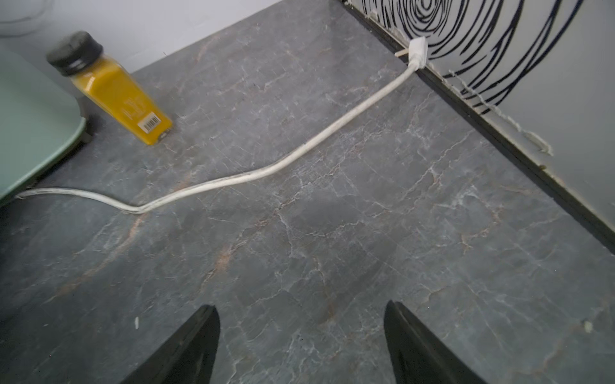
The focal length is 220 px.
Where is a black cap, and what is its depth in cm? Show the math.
Pixel: (77, 51)
Opposite edges: (56, 69), (92, 38)
Span in the image = √((92 - 56)² + (69 - 38)²) = 48 px
True span ≈ 4.1 cm
Distance from the camera = focal length · true span / span in the image = 220 · 4.1 / 48 = 18.8 cm
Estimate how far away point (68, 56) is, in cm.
19.0
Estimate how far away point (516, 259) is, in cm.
14.6
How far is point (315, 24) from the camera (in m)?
0.32
